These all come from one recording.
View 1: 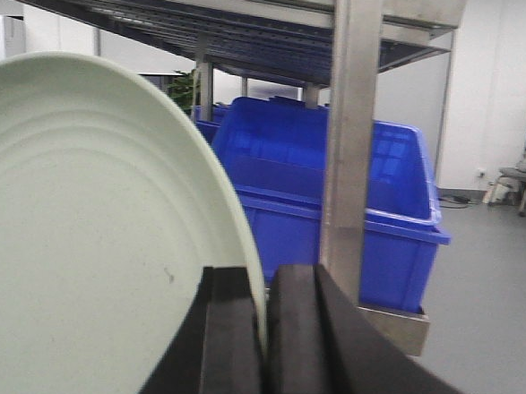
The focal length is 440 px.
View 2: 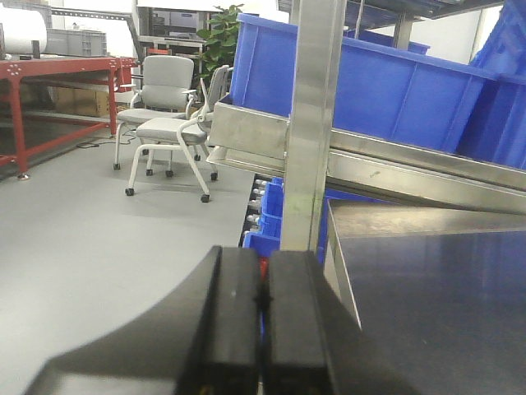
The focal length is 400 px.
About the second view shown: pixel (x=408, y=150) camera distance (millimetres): 674
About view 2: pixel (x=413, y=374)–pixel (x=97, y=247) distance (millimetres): 1756
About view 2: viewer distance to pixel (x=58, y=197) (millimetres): 2360
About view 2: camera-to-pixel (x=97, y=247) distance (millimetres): 1852
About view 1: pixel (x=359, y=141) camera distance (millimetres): 658
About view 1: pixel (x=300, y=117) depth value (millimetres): 1015
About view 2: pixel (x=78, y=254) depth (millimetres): 1782
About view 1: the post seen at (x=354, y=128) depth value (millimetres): 655
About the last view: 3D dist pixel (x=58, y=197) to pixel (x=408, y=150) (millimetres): 2183
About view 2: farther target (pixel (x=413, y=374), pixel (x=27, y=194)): pixel (x=27, y=194)
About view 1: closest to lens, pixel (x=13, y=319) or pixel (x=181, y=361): pixel (x=181, y=361)
